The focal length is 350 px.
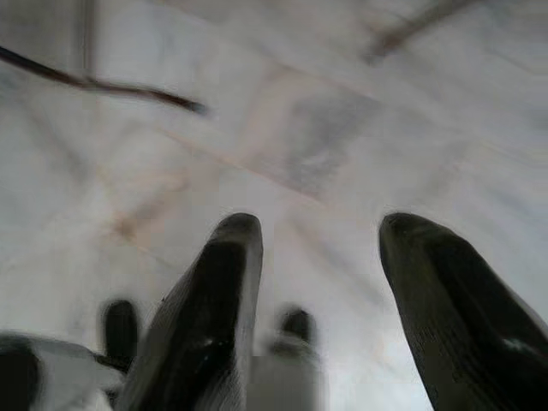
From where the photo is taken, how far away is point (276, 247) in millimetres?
669

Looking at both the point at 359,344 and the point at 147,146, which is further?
the point at 147,146

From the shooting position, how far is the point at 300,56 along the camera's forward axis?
80.2cm

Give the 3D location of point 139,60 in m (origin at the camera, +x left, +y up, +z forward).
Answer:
(0.325, 0.345, 0.830)

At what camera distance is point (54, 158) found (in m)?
0.813

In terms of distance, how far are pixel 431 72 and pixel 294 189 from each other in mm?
429

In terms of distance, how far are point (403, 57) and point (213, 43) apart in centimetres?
44.5

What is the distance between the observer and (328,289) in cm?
63.4

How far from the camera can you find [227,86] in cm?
79.7

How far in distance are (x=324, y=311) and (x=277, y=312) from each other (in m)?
0.084

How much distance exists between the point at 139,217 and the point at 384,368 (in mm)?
553

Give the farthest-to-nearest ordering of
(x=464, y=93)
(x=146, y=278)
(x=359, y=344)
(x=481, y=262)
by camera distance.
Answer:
(x=464, y=93) > (x=146, y=278) > (x=359, y=344) > (x=481, y=262)

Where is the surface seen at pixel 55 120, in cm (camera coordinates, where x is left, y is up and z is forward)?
(53.1, 20.1, 83.2)

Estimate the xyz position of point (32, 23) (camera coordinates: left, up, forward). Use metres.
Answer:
(0.623, 0.464, 0.889)

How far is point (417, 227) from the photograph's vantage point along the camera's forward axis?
0.083 metres

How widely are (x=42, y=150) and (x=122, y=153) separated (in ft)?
0.689

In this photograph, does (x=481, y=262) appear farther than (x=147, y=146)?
No

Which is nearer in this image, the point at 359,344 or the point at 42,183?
the point at 359,344

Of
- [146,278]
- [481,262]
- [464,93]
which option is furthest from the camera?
[464,93]

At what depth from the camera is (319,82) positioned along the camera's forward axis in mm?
781

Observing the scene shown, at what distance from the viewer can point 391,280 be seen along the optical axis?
0.095 meters

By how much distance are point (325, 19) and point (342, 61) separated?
11.9cm

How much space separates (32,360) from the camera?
1.109 ft
